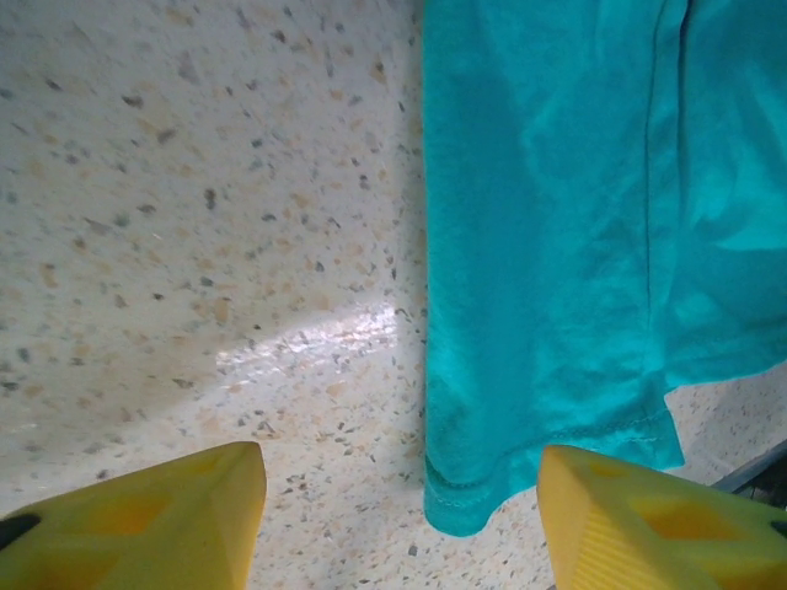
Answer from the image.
Centering the claw on the teal cloth at (605, 140) means moving it six centimetres right and five centimetres up.
Looking down the gripper's axis, the fingertips are behind the teal cloth at (605, 140) by eight centimetres.
